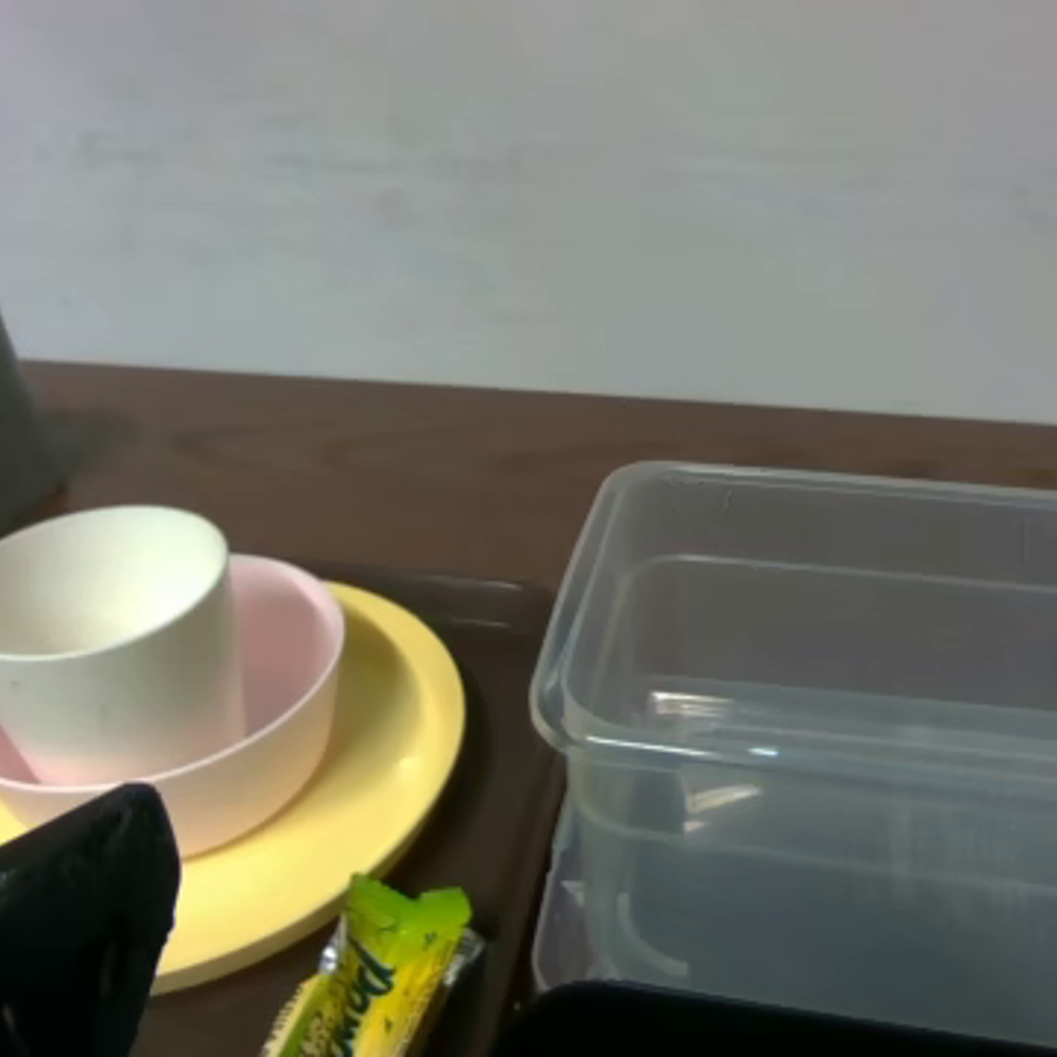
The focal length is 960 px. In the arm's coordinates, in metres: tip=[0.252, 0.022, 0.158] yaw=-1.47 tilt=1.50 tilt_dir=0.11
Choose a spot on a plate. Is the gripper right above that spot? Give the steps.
Plate: at (265, 885)
Spot straight below the gripper: below the image
Gap right in the image ≈ -0.115 m
Gap up in the image ≈ 0.129 m
Image right, in the arm's axes = (cos(yaw), sin(yaw)) = (cos(-1.47), sin(-1.47)) = (0.101, -0.995)
Image up, in the arm's axes = (-sin(yaw), cos(yaw)) = (0.995, 0.101)
Move = gap right × image right + gap up × image up = -0.115 × (0.101, -0.995) + 0.129 × (0.995, 0.101) = (0.117, 0.127) m
Goal = tip + move = (0.252, 0.022) + (0.117, 0.127) = (0.369, 0.149) m
Distance to move = √(0.117² + 0.127²) = 0.173 m
Lined up (within 0.02 m)? 0.173 ≥ 0.02, so no
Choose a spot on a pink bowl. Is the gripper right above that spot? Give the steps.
Pink bowl: at (224, 791)
Spot straight below the gripper: below the image
Gap right in the image ≈ -0.125 m
Gap up in the image ≈ 0.140 m
Image right, in the arm's axes = (cos(yaw), sin(yaw)) = (cos(-1.47), sin(-1.47)) = (0.101, -0.995)
Image up, in the arm's axes = (-sin(yaw), cos(yaw)) = (0.995, 0.101)
Move = gap right × image right + gap up × image up = -0.125 × (0.101, -0.995) + 0.140 × (0.995, 0.101) = (0.127, 0.139) m
Goal = tip + move = (0.252, 0.022) + (0.127, 0.139) = (0.379, 0.161) m
Distance to move = √(0.127² + 0.139²) = 0.188 m
Lined up (within 0.02 m)? 0.188 ≥ 0.02, so no
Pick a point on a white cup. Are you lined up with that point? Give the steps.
White cup: at (83, 615)
Spot straight below the gripper: below the image
Gap right in the image ≈ -0.171 m
Gap up in the image ≈ 0.173 m
Image right, in the arm's axes = (cos(yaw), sin(yaw)) = (cos(-1.47), sin(-1.47)) = (0.101, -0.995)
Image up, in the arm's axes = (-sin(yaw), cos(yaw)) = (0.995, 0.101)
Move = gap right × image right + gap up × image up = -0.171 × (0.101, -0.995) + 0.173 × (0.995, 0.101) = (0.155, 0.188) m
Goal = tip + move = (0.252, 0.022) + (0.155, 0.188) = (0.407, 0.210) m
Distance to move = √(0.155² + 0.188²) = 0.244 m
Lined up (within 0.02 m)? 0.244 ≥ 0.02, so no
